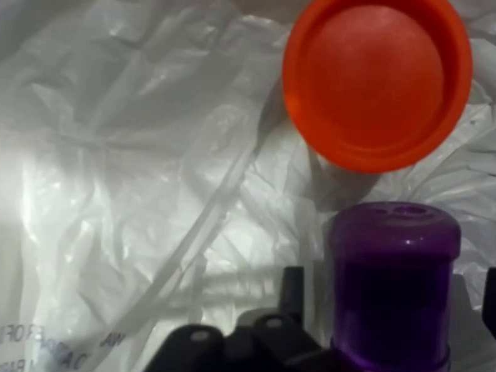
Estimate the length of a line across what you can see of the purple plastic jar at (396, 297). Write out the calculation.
Actual size ≈ 3.8 cm
Edges: (332, 290), (449, 303)
Size in the image = √((449 − 332)² + (303 − 290)²) = 118 px
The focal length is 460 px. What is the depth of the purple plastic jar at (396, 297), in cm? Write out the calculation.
Depth = focal length × actual size / size in the image = 460 × 3.8 / 118 = 14.8 cm
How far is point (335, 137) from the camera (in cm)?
12.3
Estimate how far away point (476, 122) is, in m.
0.171
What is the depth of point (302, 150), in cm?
17.0
